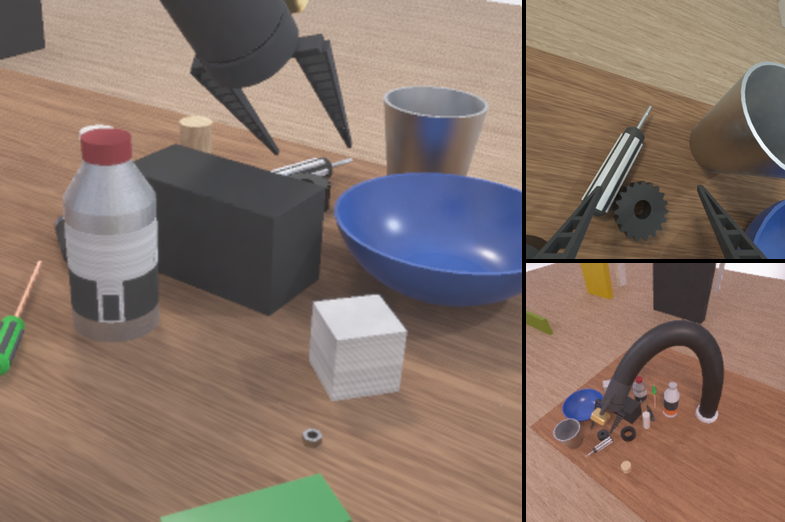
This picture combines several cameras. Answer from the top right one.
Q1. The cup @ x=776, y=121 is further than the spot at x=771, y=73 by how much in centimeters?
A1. It's 2.5 cm farther away.

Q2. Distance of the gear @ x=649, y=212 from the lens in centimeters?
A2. 13.2 cm or so.

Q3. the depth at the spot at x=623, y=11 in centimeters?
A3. About 110.2 cm.

